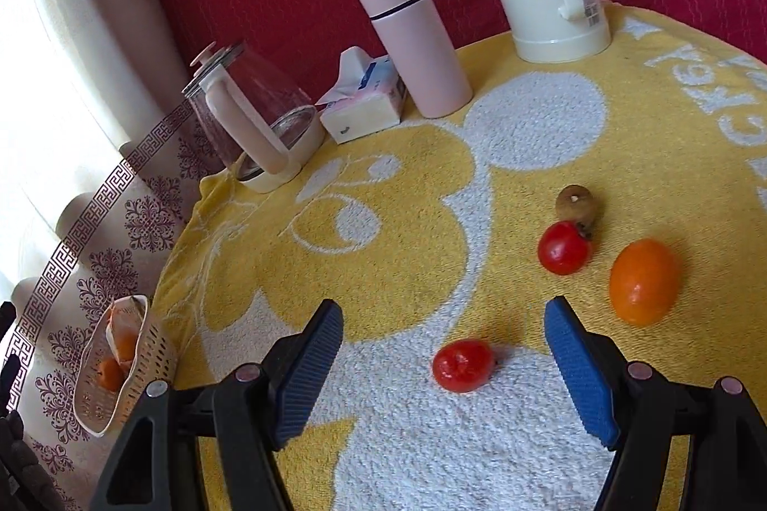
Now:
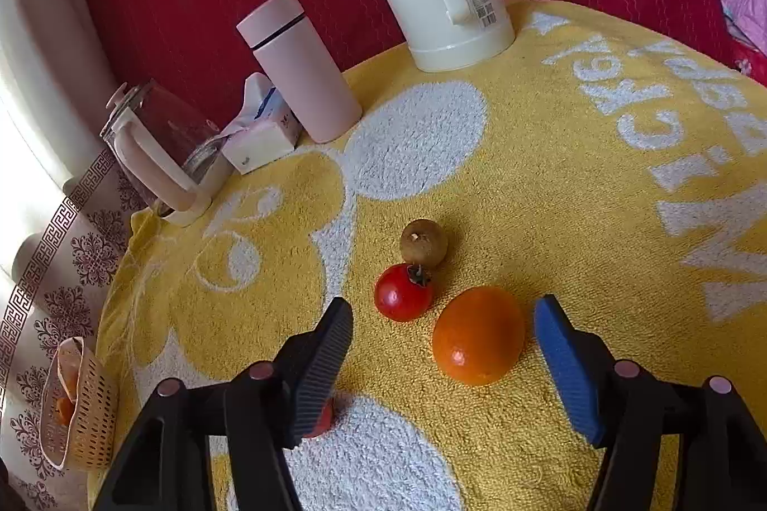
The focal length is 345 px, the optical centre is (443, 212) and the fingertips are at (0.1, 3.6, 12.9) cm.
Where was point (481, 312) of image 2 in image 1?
[651, 259]
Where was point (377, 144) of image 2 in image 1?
[502, 121]
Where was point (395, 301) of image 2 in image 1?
[559, 256]
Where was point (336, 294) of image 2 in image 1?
[480, 253]
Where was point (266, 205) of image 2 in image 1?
[381, 171]
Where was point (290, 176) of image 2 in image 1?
[406, 145]
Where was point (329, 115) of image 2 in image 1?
[443, 92]
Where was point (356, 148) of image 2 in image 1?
[479, 124]
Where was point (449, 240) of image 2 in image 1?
[598, 206]
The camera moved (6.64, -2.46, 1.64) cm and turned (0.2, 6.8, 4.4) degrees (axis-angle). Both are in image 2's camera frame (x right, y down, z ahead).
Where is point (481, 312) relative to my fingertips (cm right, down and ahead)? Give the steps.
Match in image 1: (651, 259)
Lens distortion: too large to triangulate
Depth by eye: about 12.8 cm
Right of the camera = (x - centre x) * depth / focal length = (481 - 443) * 12.8 / 345 = 1.4 cm
Down from the camera = (y - centre y) * depth / focal length = (312 - 212) * 12.8 / 345 = 3.7 cm
From the fingertips = (right, down, depth) - fingertips = (1.4, 3.7, 12.8) - (0.1, 3.6, 12.9) = (1.3, 0.1, -0.1) cm
Is that point where the fingertips would close? yes
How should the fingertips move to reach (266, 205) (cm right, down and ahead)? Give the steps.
Match in image 1: (381, 171)
Lens distortion: too large to triangulate
Depth by eye: about 28.7 cm
Right of the camera: about -16.3 cm
Down from the camera: about -0.6 cm
From the fingertips = (right, down, depth) - fingertips = (-16.3, -0.6, 28.7) - (0.1, 3.6, 12.9) = (-16.4, -4.2, 15.8) cm
Is that point where the fingertips would close? no
